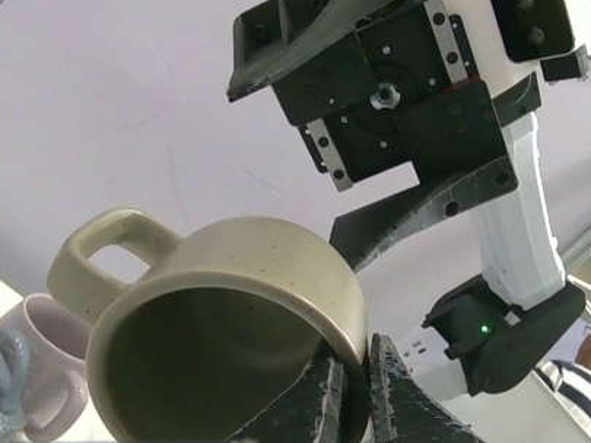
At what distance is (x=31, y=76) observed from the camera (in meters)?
0.703

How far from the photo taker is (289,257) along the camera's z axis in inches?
5.32

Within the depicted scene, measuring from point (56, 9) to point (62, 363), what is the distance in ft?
1.340

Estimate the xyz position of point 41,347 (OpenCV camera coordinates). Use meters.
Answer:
(-0.209, 0.105, 0.490)

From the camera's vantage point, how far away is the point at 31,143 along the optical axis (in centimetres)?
71.8

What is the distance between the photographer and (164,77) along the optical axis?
71.9 centimetres

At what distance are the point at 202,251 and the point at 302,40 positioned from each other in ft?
0.443

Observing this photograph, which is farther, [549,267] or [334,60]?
[549,267]

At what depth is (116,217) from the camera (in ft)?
0.528

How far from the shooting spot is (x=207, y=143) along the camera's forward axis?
74.1 cm

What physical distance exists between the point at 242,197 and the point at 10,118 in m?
0.277

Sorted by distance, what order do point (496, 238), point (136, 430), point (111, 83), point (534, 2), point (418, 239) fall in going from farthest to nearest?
point (418, 239), point (111, 83), point (496, 238), point (534, 2), point (136, 430)

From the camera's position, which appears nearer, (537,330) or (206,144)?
(537,330)

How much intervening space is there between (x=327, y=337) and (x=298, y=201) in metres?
0.650

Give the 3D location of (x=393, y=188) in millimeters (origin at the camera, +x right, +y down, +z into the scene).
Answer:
(131, -43, 761)

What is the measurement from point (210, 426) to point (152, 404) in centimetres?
1.9

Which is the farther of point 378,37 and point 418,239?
point 418,239

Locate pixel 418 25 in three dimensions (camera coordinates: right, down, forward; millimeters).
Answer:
(63, -100, 296)

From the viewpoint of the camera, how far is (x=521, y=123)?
1.292ft

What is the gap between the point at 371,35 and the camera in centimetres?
30.2

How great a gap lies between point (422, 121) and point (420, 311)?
1.811 feet

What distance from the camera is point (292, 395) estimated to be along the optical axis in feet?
0.323

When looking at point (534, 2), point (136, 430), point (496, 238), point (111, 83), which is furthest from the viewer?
point (111, 83)
